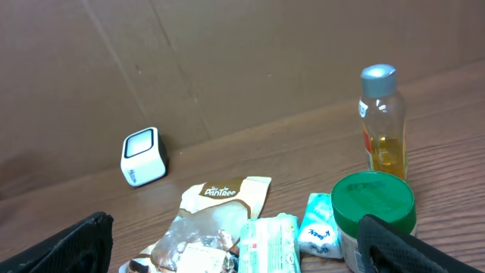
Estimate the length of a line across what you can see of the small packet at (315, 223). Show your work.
True span ≈ 7.6 cm
Edge pixels: (310, 194), (321, 256)
Span in the image = √((321 − 310)² + (256 − 194)²) = 63 px
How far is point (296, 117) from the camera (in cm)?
60.0
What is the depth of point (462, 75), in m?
0.51
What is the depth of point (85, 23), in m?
0.56
